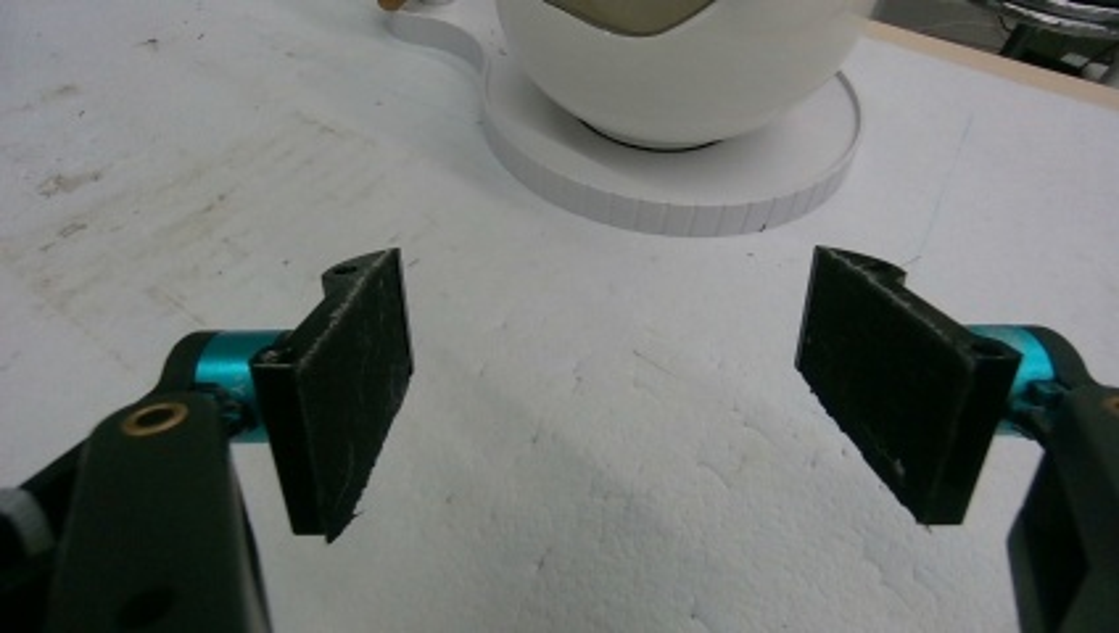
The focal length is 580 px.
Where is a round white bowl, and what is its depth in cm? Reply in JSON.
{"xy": [676, 88], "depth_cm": 17.7}
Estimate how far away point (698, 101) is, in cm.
18.2
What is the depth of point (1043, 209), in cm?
22.9
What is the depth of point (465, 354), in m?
0.178
